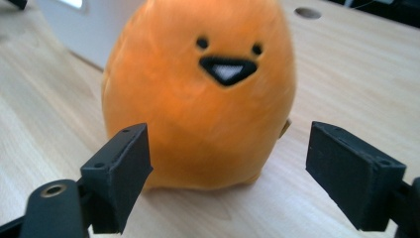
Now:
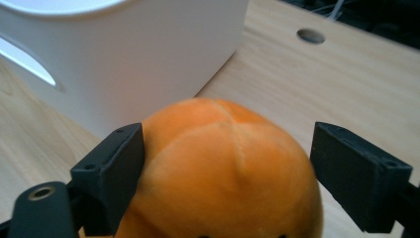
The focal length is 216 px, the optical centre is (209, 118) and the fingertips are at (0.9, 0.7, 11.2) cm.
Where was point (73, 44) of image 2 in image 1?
out of view
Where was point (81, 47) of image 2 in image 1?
out of view
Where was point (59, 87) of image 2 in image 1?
[84, 8]
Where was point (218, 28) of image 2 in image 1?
out of view
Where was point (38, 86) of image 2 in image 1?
[63, 20]
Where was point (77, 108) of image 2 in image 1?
[96, 39]
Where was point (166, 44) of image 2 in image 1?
out of view
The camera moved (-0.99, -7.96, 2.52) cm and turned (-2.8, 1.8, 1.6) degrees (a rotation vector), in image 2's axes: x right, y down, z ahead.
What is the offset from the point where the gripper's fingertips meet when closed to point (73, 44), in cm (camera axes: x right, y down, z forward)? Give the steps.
Same point in image 1: out of view, so can't triangulate
Depth by eye ~ 11.9 cm
Right of the camera ~ -7.6 cm
Down from the camera ~ -4.2 cm
From the fingertips = (right, down, depth) - fingertips = (-7.6, -4.2, 11.9) - (0.9, 0.7, 11.2) = (-8.5, -4.9, 0.7) cm
If I closed now, would that point be between the fingertips? no
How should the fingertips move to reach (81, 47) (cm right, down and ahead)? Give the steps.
Same point in image 1: out of view, so can't triangulate
Depth by eye ~ 12.1 cm
Right of the camera = (x - centre x) * depth / focal length = (81 - 209) * 12.1 / 216 = -7.2 cm
Down from the camera = (y - centre y) * depth / focal length = (47 - 118) * 12.1 / 216 = -4.0 cm
From the fingertips = (right, down, depth) - fingertips = (-7.2, -4.0, 12.1) - (0.9, 0.7, 11.2) = (-8.1, -4.7, 0.9) cm
If I closed now, would that point be between the fingertips? no
